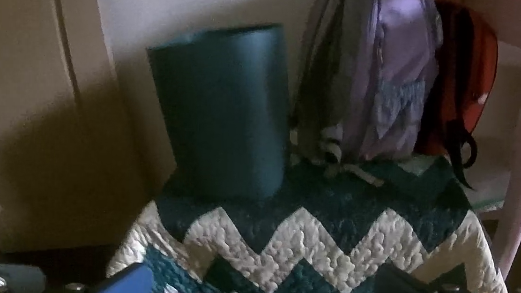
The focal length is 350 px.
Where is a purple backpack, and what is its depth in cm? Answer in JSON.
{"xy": [384, 63], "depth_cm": 56.6}
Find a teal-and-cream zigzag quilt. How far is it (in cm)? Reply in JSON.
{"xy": [300, 245], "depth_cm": 55.4}
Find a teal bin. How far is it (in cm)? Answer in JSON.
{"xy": [225, 114], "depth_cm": 52.8}
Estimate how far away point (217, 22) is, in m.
0.868
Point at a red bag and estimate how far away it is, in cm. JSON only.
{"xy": [471, 72], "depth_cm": 56.4}
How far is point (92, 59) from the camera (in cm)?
85.2
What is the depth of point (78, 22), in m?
0.791
